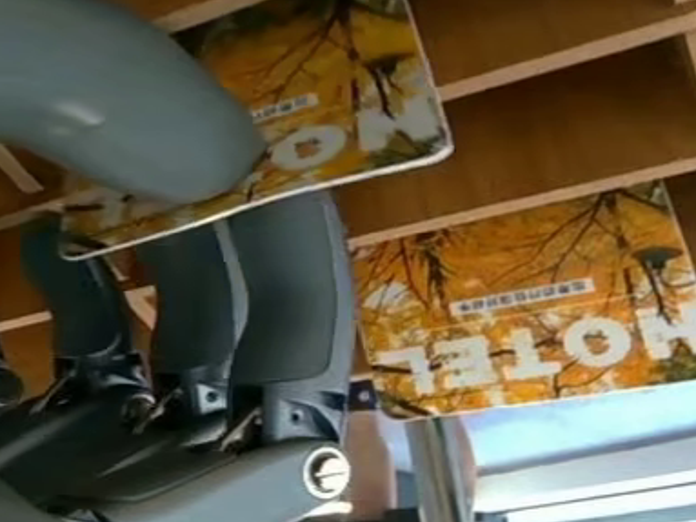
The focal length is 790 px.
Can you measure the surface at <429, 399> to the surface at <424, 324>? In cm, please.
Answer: 1.4 cm
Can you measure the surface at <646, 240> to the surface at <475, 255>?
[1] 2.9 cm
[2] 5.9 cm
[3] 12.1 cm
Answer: 1
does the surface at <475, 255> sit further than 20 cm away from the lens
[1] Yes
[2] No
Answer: 2
